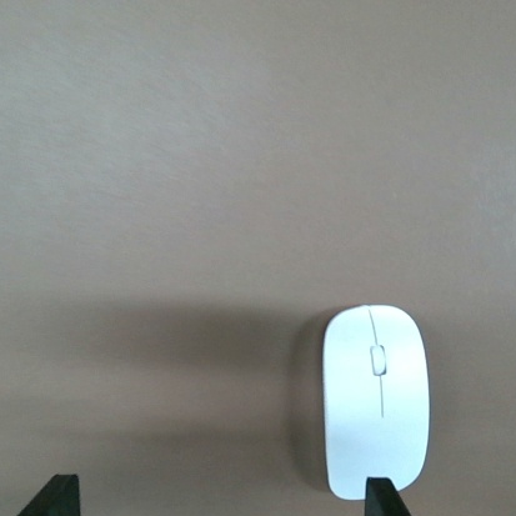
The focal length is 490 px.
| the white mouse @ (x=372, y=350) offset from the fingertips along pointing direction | 95 mm. |
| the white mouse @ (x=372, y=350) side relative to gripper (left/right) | Right. |
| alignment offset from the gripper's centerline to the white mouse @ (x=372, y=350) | Right by 73 mm and up by 30 mm. |
